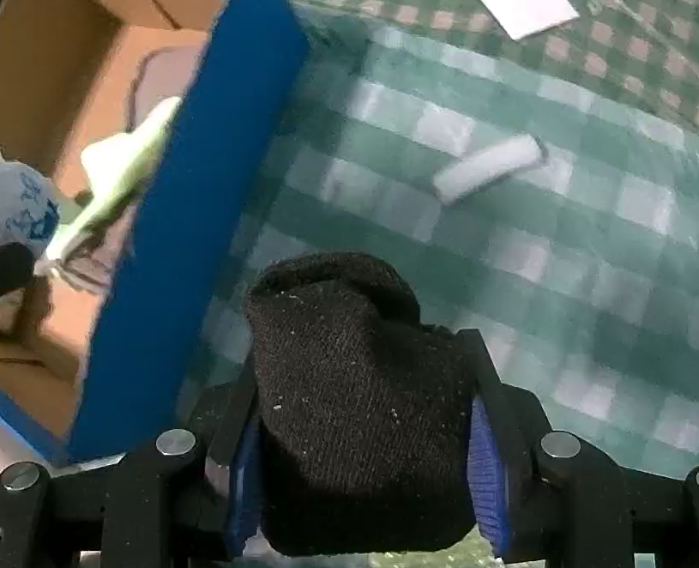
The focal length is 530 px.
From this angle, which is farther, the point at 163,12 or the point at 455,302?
the point at 163,12

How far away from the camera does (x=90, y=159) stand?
349 mm

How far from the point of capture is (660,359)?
274 mm

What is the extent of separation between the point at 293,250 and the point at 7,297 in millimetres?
233

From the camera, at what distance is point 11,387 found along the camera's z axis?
0.289 meters

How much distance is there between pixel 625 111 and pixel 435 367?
11.23 inches

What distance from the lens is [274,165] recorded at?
34.5cm

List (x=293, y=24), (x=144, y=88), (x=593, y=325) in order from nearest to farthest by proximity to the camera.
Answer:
(x=593, y=325)
(x=293, y=24)
(x=144, y=88)

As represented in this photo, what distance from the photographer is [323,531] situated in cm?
9.2

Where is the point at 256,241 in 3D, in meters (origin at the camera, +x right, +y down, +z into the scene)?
(-0.061, -0.027, 0.340)

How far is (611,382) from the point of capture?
0.280 metres

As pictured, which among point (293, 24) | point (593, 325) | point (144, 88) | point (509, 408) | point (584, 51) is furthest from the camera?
point (584, 51)

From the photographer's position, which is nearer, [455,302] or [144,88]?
[455,302]

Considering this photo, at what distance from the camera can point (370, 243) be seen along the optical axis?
32.4 centimetres

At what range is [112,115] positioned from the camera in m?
0.387

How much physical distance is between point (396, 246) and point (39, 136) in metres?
0.321

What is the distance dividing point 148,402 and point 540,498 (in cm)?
27.5

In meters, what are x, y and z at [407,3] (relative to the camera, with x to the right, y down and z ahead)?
(0.086, -0.419, 0.712)

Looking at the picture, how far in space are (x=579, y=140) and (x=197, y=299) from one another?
26.0cm

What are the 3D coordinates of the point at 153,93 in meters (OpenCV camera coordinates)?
(-0.144, -0.134, 0.349)

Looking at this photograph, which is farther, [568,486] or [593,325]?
[593,325]

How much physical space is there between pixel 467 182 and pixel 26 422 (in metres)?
0.295

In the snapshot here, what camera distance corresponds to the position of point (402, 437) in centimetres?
9.2
